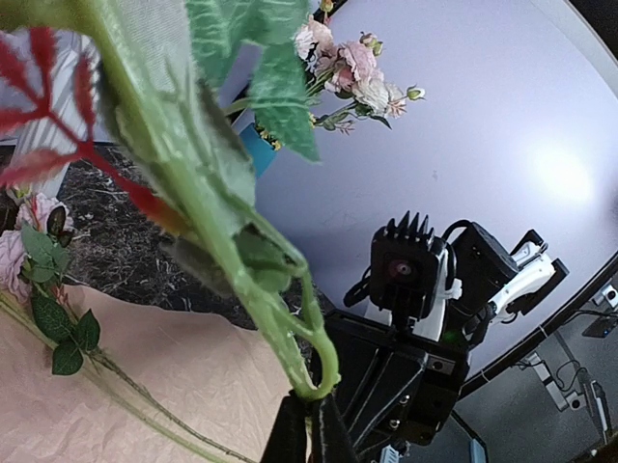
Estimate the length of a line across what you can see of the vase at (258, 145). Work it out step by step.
Real size ≈ 7.9 cm
Edge pixels: (250, 125), (267, 167)
Apparent size = √((267 − 250)² + (167 − 125)²) = 45 px
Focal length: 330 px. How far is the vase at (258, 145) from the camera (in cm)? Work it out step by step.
Distance = focal length × real size ÷ apparent size = 330 × 7.9 ÷ 45 = 57.9 cm
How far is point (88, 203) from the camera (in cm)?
43.6
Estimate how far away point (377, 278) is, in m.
0.167
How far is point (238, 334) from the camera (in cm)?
48.1
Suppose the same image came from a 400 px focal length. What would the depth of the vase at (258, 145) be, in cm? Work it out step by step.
Distance = focal length × real size ÷ apparent size = 400 × 7.9 ÷ 45 = 70.2 cm
